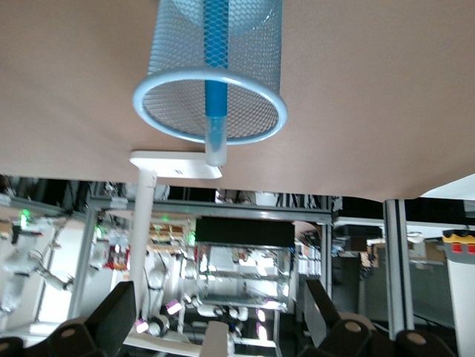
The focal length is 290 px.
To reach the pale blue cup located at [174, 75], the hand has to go left.
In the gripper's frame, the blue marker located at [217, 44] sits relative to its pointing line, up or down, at 12 cm up.
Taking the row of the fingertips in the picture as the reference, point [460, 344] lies below it.
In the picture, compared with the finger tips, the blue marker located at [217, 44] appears higher.
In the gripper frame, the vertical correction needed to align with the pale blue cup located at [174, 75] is 11 cm up.
